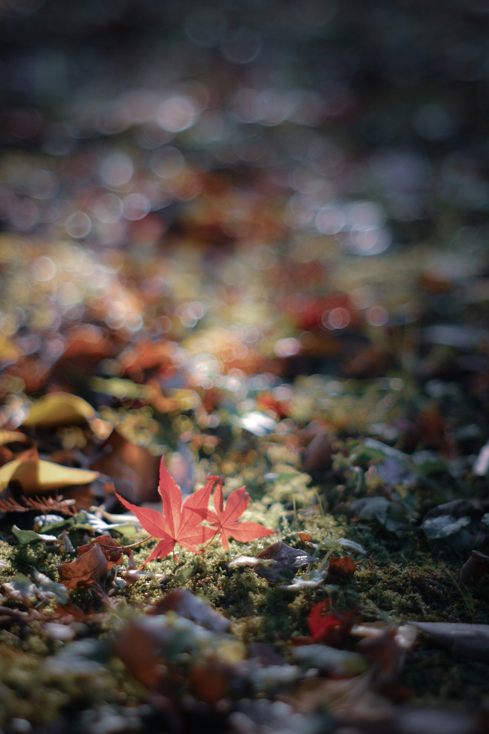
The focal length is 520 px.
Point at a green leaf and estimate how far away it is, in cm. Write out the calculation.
Location: (30, 536)
Opposite edges: (12, 531), (56, 539)
Span in the image = sqrt((56 - 12)^2 + (539 - 531)^2) = 45 px
Physical span ≈ 2.2 cm
Distance from the camera = focal length * physical span / span in the image = 520 * 2.2 / 45 = 25.4 cm
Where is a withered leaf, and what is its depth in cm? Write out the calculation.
Location: (191, 609)
Opposite edges: (160, 599), (229, 624)
Span in the image = sqrt((229 - 160)^2 + (624 - 599)^2) = 73 px
Physical span ≈ 2.9 cm
Distance from the camera = focal length * physical span / span in the image = 520 * 2.9 / 73 = 20.7 cm
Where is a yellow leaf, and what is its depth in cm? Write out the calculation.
Location: (65, 413)
Opposite edges: (31, 407), (111, 425)
Span in the image = sqrt((111 - 31)^2 + (425 - 407)^2) = 82 px
Physical span ≈ 5.3 cm
Distance from the camera = focal length * physical span / span in the image = 520 * 5.3 / 82 = 33.6 cm
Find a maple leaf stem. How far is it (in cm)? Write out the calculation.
Location: (127, 546)
Opposite edges: (102, 547), (152, 536)
Span in the image = sqrt((152 - 102)^2 + (547 - 536)^2) = 51 px
Physical span ≈ 2.4 cm
Distance from the camera = focal length * physical span / span in the image = 520 * 2.4 / 51 = 24.5 cm
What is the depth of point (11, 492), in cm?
27.5
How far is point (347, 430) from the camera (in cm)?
38.9
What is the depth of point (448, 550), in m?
0.272
